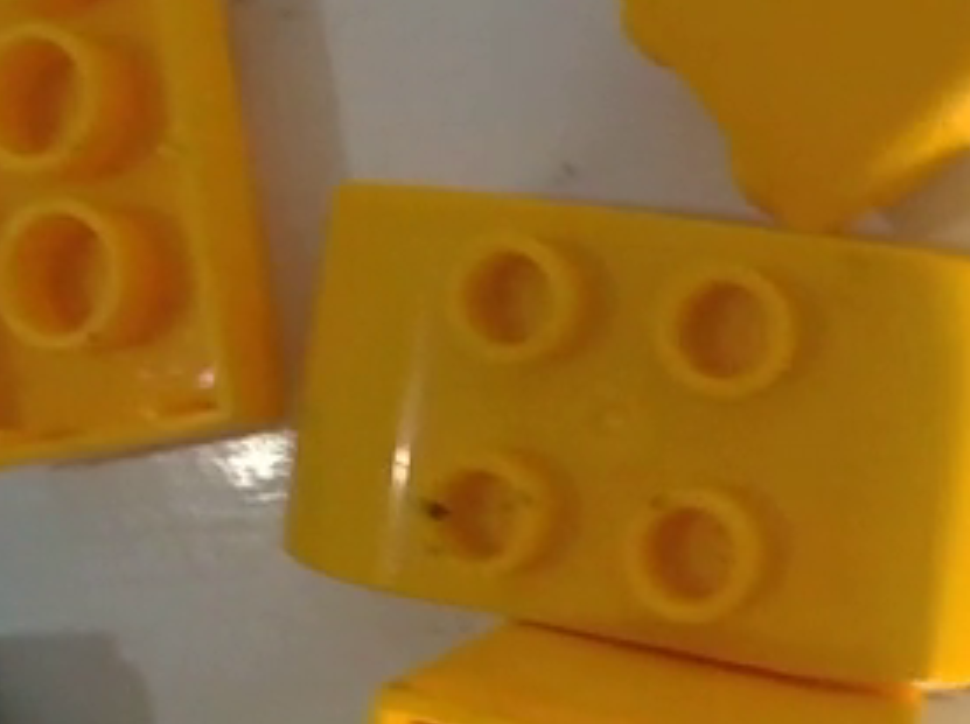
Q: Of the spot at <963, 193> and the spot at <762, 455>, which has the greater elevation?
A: the spot at <762, 455>
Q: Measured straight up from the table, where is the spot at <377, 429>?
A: 19 mm
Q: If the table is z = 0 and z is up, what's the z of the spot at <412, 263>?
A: 19 mm
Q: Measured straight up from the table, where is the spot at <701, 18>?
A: 17 mm
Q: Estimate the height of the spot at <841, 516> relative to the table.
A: 19 mm
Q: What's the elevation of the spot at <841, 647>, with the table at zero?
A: 19 mm
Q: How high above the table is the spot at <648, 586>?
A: 23 mm
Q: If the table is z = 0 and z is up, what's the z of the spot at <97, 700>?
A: 0 mm
